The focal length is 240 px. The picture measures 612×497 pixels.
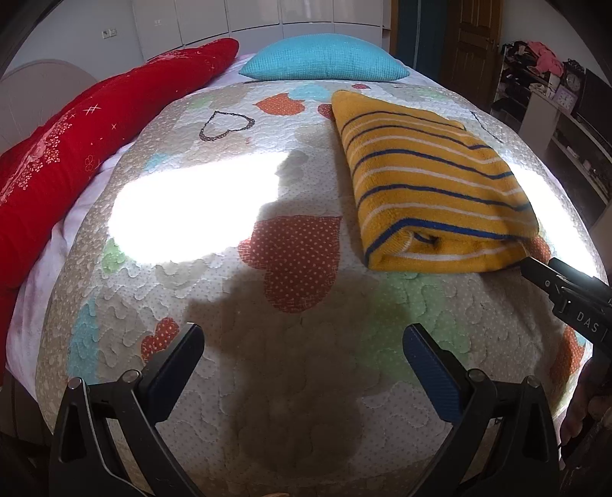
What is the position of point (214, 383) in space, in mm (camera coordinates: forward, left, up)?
(131, 59, -84)

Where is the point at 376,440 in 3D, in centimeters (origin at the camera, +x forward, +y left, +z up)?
(10.7, -4.5, -11.4)

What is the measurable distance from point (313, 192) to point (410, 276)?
124 millimetres

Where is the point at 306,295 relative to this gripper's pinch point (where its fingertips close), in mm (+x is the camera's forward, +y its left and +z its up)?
(37, -3, 6)

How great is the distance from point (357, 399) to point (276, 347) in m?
0.06

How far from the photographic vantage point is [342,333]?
149 mm

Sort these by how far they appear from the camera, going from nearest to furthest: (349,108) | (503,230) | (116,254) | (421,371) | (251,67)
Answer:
1. (421,371)
2. (503,230)
3. (116,254)
4. (349,108)
5. (251,67)

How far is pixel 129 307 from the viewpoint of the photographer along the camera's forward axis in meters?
0.16

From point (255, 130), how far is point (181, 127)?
17.7 cm

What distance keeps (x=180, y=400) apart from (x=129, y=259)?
15.7 cm

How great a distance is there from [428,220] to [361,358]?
4.06 inches

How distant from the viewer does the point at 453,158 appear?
19.3 centimetres

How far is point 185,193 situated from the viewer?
0.25 m

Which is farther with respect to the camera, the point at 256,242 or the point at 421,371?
the point at 256,242

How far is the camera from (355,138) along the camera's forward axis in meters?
0.21

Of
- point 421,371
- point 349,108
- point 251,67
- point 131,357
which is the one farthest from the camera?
point 251,67

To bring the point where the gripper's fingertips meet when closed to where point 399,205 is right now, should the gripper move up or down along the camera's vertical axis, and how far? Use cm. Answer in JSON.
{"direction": "up", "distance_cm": 7.0}

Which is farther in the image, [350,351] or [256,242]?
[256,242]

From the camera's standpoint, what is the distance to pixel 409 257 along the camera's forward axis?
0.16 metres

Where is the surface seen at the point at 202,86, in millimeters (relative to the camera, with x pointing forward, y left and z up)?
(613, 356, 594)

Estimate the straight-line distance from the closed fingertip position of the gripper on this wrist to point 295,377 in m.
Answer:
0.04

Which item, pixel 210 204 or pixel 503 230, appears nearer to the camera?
pixel 503 230

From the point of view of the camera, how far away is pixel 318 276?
0.17 metres

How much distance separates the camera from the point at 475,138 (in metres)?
0.21

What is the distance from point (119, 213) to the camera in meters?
0.24

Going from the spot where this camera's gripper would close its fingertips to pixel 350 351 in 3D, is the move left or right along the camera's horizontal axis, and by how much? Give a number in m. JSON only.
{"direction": "right", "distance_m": 0.030}

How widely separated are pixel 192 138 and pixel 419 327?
0.42 metres
